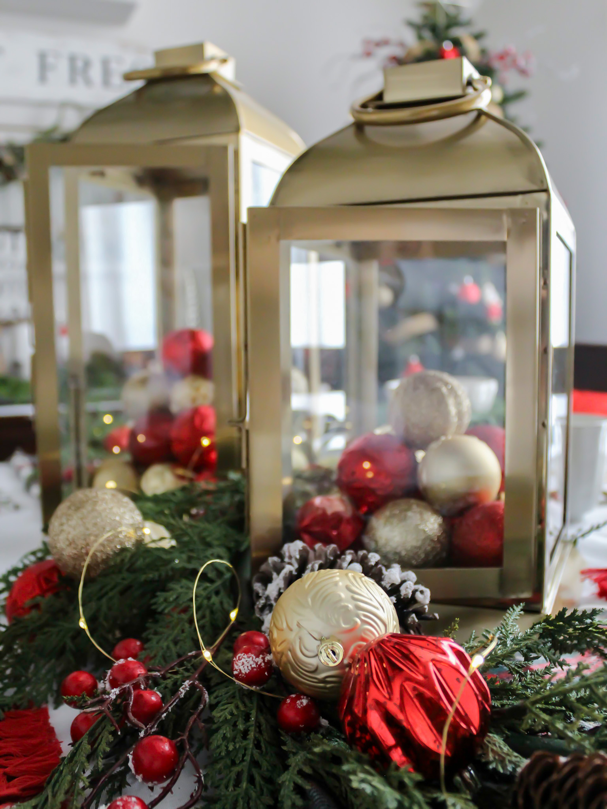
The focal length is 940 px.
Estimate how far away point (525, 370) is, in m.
0.496
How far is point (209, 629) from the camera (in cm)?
48.1
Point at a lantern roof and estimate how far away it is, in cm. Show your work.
Location: (186, 105)
Endpoints: (82, 123), (290, 128)
Apparent size = √((290 - 82)² + (128 - 123)²) = 208 px
Actual size ≈ 14.0 cm
Depth = focal length · actual size / apparent size = 940 · 14.0 / 208 = 63.3 cm
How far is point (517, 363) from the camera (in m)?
0.497
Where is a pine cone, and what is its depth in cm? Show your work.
Location: (348, 561)
Endpoints: (259, 569), (429, 593)
Apparent size = √((429 - 259)² + (593 - 569)²) = 172 px
Actual size ≈ 8.7 cm
Depth = focal length · actual size / apparent size = 940 · 8.7 / 172 = 47.5 cm
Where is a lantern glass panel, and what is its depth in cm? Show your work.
Location: (385, 347)
Endpoints: (283, 524), (463, 243)
Apparent size = √((463 - 283)² + (524 - 243)²) = 334 px
Actual size ≈ 19.7 cm
Depth = focal length · actual size / apparent size = 940 · 19.7 / 334 = 55.4 cm
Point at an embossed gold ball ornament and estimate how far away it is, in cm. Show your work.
Location: (326, 628)
Endpoints: (284, 676), (368, 578)
Apparent size = √((368 - 284)² + (676 - 578)²) = 129 px
Actual size ≈ 5.7 cm
Depth = focal length · actual size / apparent size = 940 · 5.7 / 129 = 41.5 cm
